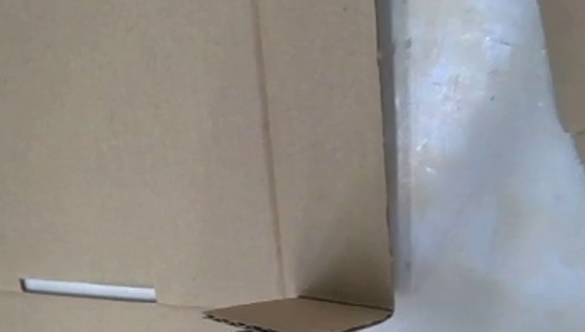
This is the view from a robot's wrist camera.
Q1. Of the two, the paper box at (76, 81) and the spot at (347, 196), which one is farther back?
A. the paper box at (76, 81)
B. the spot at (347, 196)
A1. A. the paper box at (76, 81)

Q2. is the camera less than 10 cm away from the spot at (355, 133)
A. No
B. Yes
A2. A. No

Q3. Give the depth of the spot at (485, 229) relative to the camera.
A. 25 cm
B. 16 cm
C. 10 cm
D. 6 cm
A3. B. 16 cm

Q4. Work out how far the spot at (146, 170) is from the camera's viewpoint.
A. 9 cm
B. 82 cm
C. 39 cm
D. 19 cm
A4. D. 19 cm

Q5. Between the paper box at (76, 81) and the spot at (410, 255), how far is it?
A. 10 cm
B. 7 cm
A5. A. 10 cm

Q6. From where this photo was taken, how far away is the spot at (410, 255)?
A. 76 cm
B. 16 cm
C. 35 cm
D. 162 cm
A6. B. 16 cm

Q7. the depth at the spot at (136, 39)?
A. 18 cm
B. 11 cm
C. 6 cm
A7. A. 18 cm

